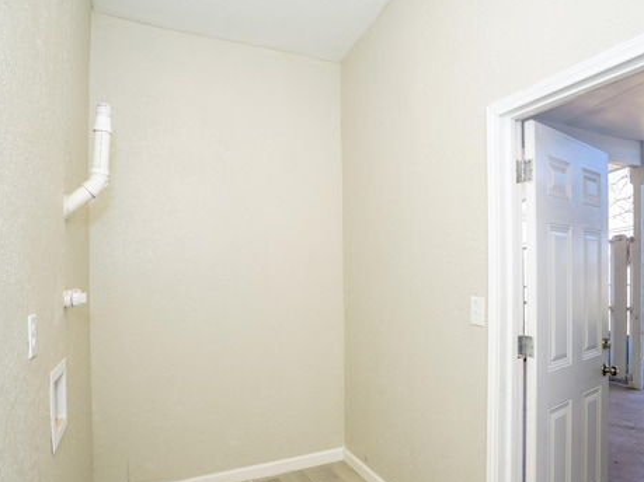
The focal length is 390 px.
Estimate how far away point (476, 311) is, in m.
1.75
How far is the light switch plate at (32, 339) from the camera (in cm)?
107.4
